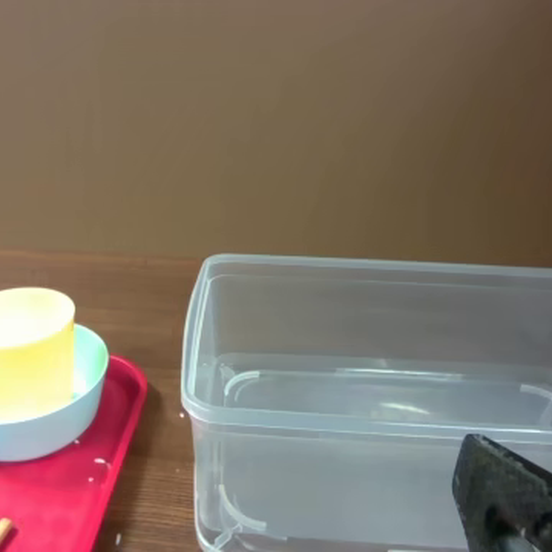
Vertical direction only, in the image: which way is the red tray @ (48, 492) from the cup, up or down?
down
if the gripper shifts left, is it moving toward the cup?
yes
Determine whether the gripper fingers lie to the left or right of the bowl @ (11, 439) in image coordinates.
right
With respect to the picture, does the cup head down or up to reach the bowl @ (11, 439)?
down
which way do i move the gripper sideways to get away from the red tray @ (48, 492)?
right
